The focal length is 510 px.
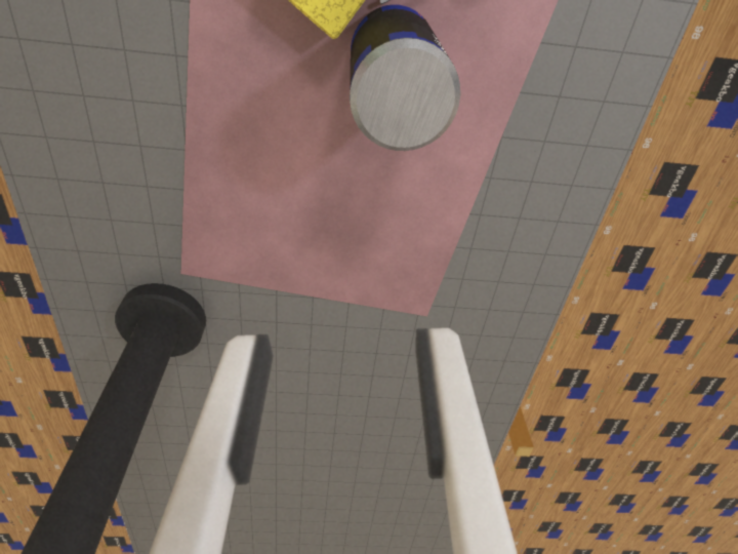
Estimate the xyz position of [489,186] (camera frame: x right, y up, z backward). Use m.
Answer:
(0.112, 0.084, -0.470)

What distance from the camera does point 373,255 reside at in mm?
511

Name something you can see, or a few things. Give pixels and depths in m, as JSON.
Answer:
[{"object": "can", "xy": [401, 80], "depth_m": 0.291}]

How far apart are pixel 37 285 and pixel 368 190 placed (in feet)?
5.363

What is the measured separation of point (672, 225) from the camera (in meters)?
1.597

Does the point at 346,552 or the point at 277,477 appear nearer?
the point at 277,477

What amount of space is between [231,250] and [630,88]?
38.7 cm

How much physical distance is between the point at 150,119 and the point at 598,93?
375mm

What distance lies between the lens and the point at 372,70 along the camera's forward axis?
0.942 ft

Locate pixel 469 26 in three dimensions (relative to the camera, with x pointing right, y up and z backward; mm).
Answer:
(77, 192, -387)

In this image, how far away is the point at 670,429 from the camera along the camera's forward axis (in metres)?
2.233

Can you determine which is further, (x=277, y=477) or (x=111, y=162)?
(x=277, y=477)

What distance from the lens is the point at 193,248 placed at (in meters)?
0.500

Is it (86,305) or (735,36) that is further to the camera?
(735,36)

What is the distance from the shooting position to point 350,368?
61.1 cm

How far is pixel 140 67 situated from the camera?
0.399 metres

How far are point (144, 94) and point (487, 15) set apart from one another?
27.9 centimetres

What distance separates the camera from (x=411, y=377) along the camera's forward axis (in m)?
0.622
